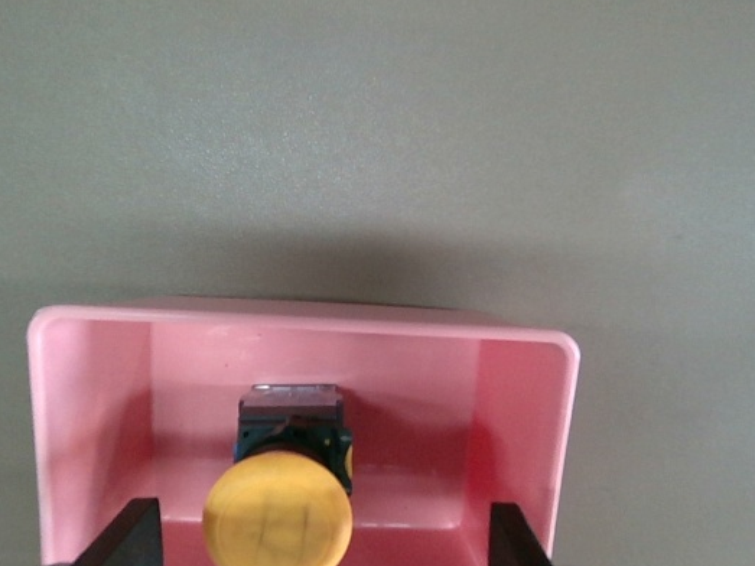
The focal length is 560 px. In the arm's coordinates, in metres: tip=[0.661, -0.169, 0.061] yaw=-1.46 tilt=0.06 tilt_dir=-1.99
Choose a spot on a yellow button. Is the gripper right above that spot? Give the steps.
Yellow button: at (277, 520)
Spot straight below the gripper: (330, 516)
Offset right in the image: about -0.013 m
Offset up in the image: about 0.009 m
Image right, in the arm's axes = (cos(yaw), sin(yaw)) = (cos(-1.46), sin(-1.46)) = (0.111, -0.994)
Image up, in the arm's axes = (-sin(yaw), cos(yaw)) = (0.994, 0.111)
Move = offset right * image right + offset up * image up = -0.013 * (0.111, -0.994) + 0.009 * (0.994, 0.111) = (0.008, 0.014) m
Goal = tip + move = (0.661, -0.169) + (0.008, 0.014) = (0.669, -0.155) m
Distance to move = sqrt(0.008^2 + 0.014^2) = 0.016 m
Lined up (within 0.02 m)? 0.016 < 0.02, so yes
